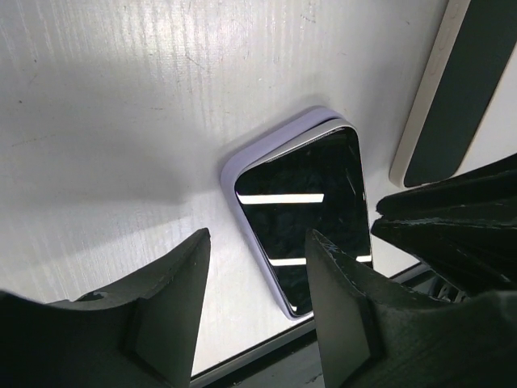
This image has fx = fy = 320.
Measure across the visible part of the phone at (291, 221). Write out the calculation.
Real size ≈ 7.5 cm
Edges: (248, 242), (363, 188)
Size in the image = √((363 − 248)² + (242 − 188)²) = 127 px
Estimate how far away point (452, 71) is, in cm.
19.2
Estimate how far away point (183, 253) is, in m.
0.11
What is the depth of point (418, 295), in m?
0.07
